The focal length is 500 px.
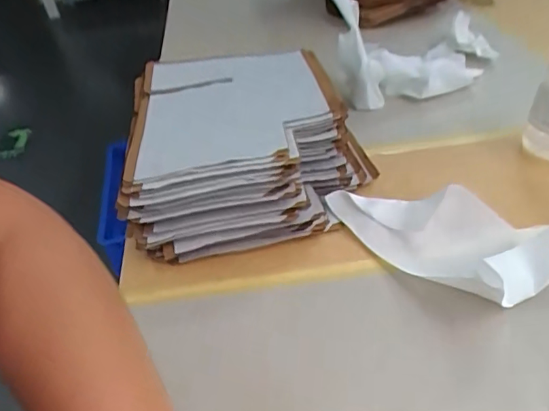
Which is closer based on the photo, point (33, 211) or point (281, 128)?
point (33, 211)

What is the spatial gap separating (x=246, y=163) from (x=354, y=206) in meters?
0.11

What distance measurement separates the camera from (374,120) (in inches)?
23.06

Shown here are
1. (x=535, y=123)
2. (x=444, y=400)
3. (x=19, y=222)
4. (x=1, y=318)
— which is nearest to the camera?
(x=1, y=318)

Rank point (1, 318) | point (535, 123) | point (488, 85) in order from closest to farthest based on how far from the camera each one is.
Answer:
point (1, 318) < point (535, 123) < point (488, 85)

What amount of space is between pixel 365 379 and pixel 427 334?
6.1 cm

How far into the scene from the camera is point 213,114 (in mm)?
473

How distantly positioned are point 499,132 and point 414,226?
7.20 inches

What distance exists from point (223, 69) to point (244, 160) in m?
0.19

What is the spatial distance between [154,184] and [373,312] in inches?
7.84

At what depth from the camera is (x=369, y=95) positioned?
1.928ft

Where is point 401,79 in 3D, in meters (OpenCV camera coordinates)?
(0.148, -0.148, 0.581)

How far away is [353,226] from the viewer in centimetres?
44.6

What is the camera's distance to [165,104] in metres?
0.52

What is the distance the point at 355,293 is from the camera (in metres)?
0.39

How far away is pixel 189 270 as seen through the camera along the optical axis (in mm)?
430

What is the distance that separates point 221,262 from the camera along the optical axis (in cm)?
43.1

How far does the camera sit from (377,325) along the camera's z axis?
0.37 meters

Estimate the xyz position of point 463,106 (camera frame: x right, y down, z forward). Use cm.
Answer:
(21.3, -11.2, 55.9)

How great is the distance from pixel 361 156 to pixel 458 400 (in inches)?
9.86

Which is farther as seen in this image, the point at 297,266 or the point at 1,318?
the point at 297,266

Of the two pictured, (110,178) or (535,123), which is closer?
(535,123)

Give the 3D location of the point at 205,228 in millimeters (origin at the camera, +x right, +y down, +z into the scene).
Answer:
(-58, 20, 418)
